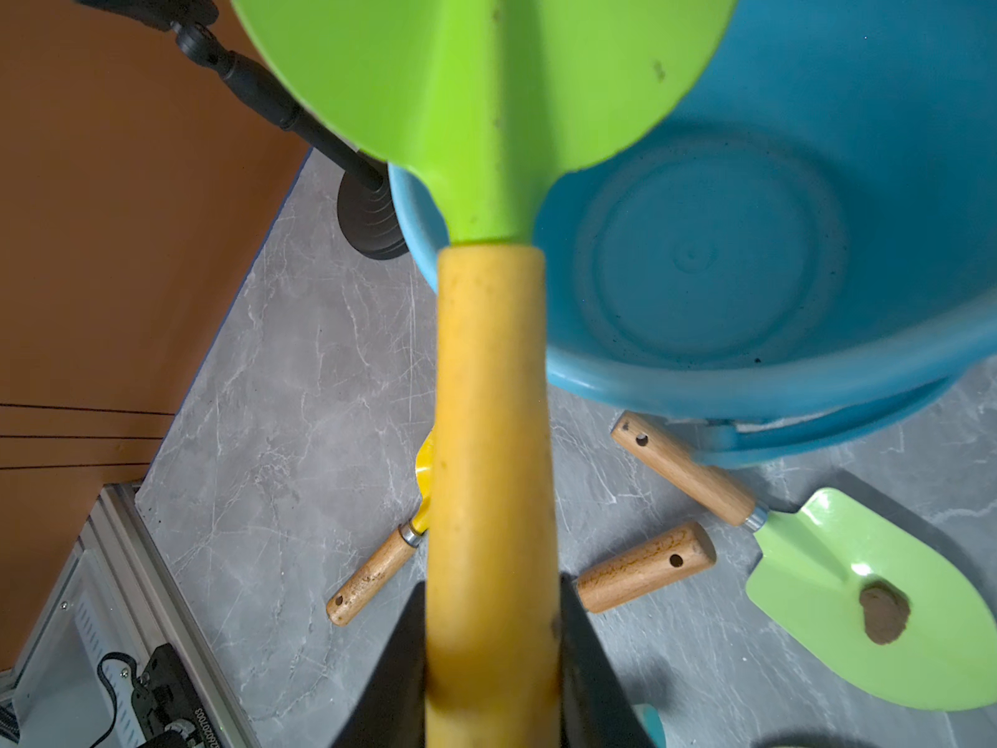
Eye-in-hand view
**If the camera were rotated 180 degrees about its viewing axis, would the green blade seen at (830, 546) appear to the right of the gripper? Format: JSON**
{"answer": "no"}

**Would a person facing the camera need to reach to their right to get the light-blue bucket seen at (851, 222)? Format: JSON**
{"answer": "no"}

**Would lifting the green blade straight up in the picture leave it on the right side of the image? Format: JSON**
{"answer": "yes"}

